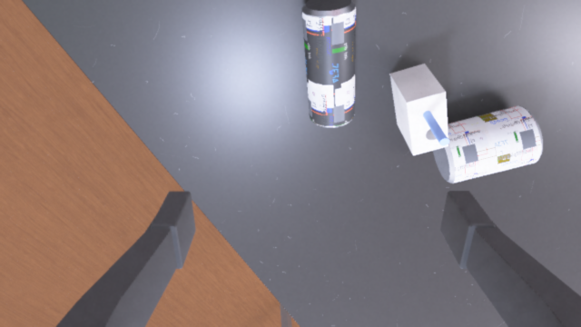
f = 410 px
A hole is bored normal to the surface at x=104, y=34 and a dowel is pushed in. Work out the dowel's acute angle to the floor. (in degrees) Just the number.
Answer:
90
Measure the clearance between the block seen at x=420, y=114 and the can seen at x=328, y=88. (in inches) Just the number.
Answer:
1.9
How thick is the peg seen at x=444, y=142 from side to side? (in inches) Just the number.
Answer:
0.4
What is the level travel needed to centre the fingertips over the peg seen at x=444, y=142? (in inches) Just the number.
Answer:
7.8
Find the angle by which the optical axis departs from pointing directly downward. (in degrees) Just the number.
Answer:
40
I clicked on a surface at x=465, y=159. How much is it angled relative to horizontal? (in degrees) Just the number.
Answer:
25
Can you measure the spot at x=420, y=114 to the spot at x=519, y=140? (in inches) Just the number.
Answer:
5.3
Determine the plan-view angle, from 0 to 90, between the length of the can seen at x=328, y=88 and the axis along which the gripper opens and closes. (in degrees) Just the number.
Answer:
85
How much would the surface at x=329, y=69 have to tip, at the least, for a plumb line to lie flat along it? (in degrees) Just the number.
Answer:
81
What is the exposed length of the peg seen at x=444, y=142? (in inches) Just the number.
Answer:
2.0
